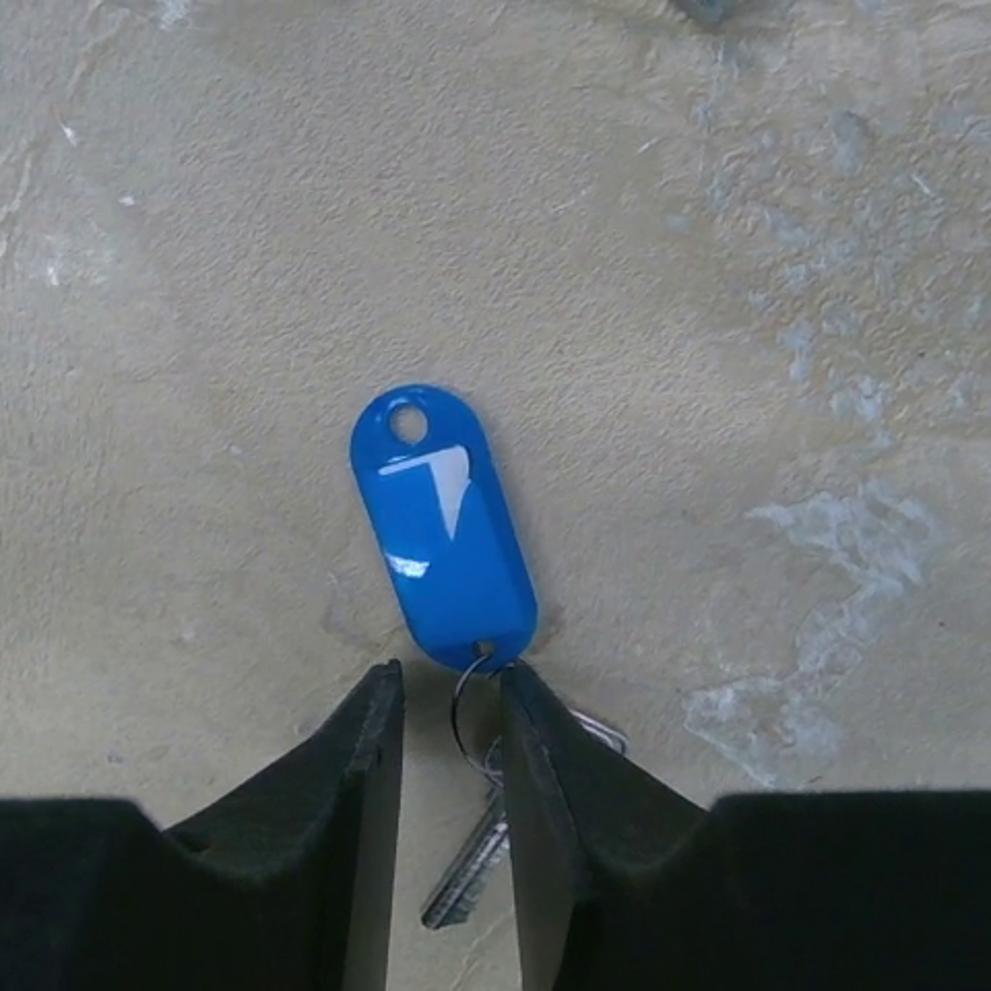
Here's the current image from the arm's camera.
need width of the blue tag
Give it in mm. Just the number.
21
Need depth of the silver key @ [482, 855] from the camera. Give it in mm. Just the number.
165
Depth reading at the blue tag? Give it in mm. Just the number.
141
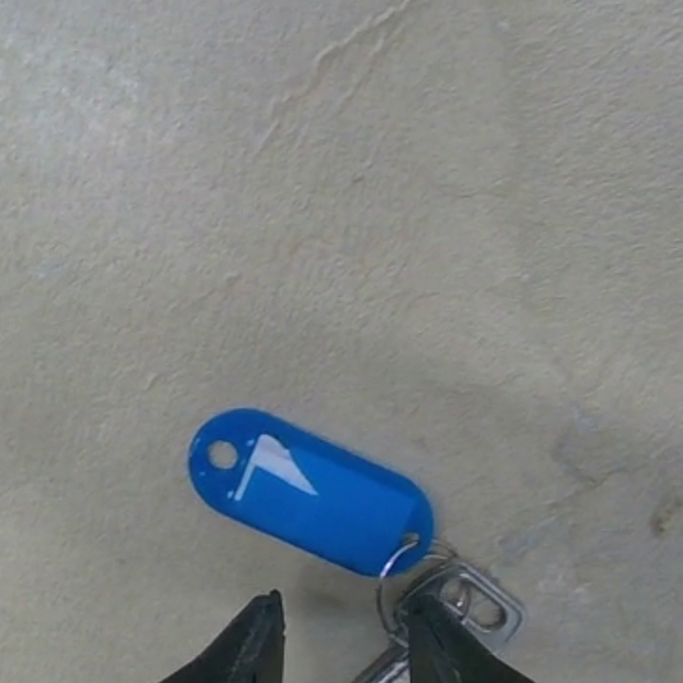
Need depth of the blue tag from the camera. Give it in mm. Just the number.
156
